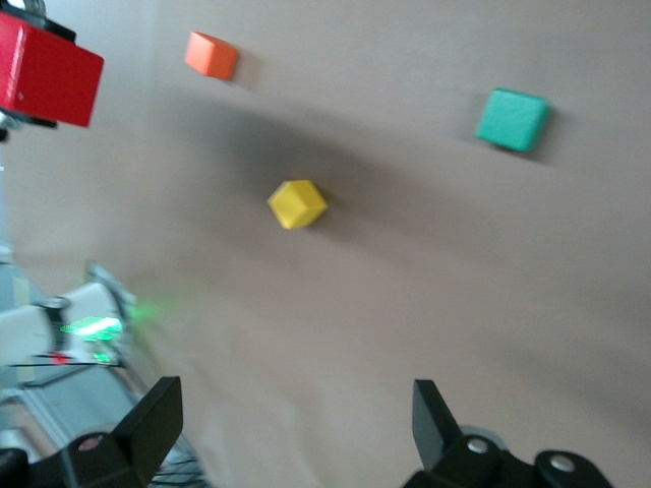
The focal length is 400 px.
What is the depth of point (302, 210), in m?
0.527
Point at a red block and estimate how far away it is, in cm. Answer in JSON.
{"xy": [47, 70], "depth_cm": 25.5}
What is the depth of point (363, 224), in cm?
53.9
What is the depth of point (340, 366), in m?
0.603
